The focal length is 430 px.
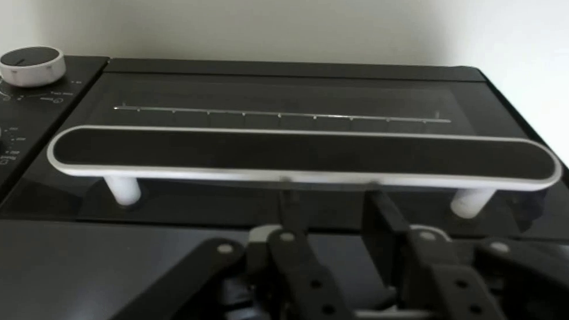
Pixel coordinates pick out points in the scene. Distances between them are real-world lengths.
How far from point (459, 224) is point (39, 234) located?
0.633ft

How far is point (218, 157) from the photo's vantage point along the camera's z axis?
0.171m

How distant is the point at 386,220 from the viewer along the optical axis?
0.472ft

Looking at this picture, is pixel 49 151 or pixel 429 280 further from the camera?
pixel 49 151

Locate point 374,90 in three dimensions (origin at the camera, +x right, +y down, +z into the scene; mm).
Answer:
(61, -48, 299)

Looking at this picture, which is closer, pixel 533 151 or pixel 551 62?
pixel 533 151

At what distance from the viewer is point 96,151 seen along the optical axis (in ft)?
0.557

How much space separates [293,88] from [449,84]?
110 millimetres

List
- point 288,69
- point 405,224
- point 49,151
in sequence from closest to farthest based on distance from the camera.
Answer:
point 405,224 → point 49,151 → point 288,69

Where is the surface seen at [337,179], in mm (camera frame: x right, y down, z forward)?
(21, 8, 169)

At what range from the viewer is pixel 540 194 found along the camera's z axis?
21.8 cm

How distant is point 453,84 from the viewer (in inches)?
12.14

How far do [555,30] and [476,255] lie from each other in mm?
301

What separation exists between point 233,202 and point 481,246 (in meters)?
0.111

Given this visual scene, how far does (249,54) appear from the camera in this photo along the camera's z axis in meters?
0.355

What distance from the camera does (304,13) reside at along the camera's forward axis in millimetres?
340

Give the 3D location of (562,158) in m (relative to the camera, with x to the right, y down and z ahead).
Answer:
(0.251, -0.001, 0.405)

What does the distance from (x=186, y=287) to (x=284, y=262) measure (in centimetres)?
2.6

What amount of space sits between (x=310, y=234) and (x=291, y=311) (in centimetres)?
9.8

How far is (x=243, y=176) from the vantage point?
0.168 m

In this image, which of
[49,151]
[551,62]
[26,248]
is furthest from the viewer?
[551,62]

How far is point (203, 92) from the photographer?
293 millimetres

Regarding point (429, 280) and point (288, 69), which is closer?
point (429, 280)
